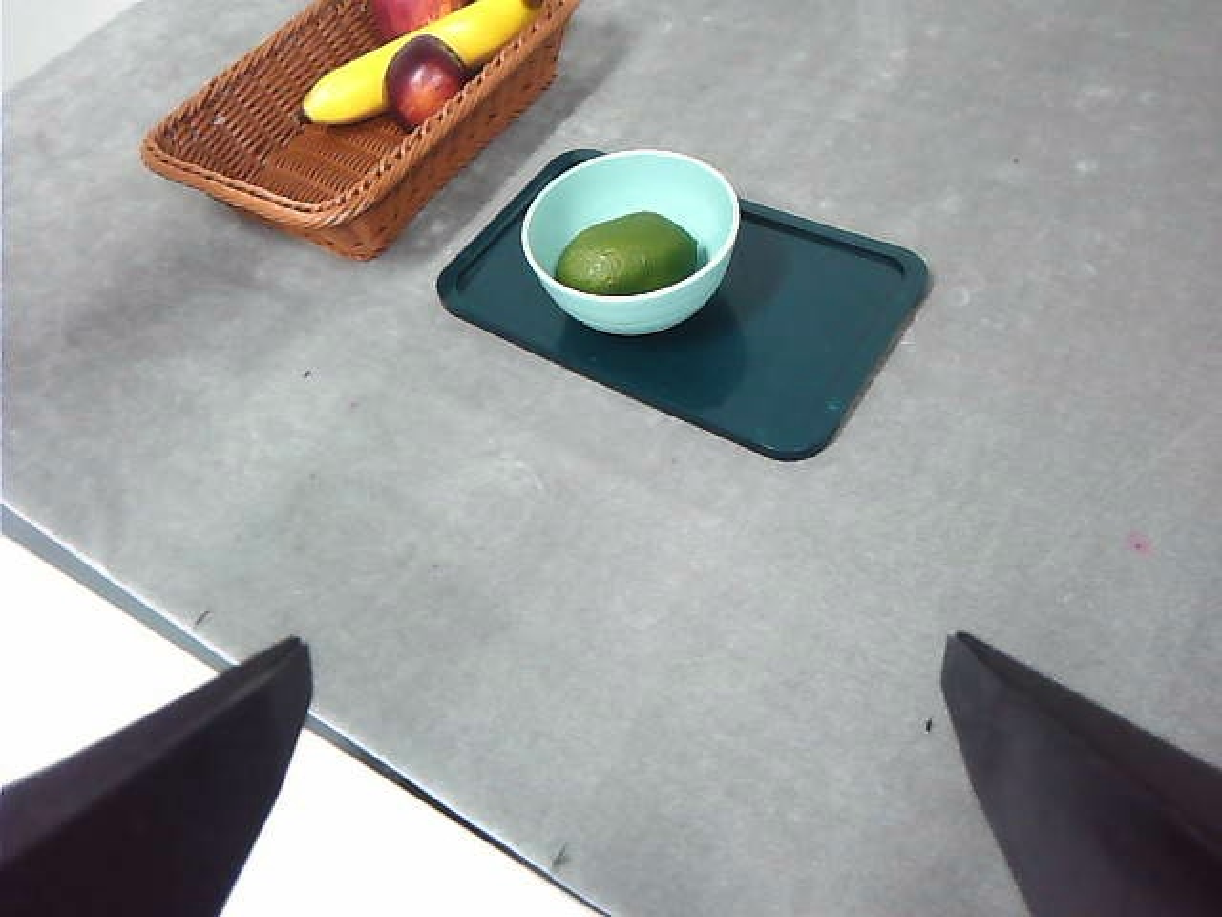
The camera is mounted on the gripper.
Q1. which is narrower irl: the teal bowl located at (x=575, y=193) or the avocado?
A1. The avocado.

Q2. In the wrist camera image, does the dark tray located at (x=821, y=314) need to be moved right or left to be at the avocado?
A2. Left.

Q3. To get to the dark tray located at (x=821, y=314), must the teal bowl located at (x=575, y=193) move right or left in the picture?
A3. Right.

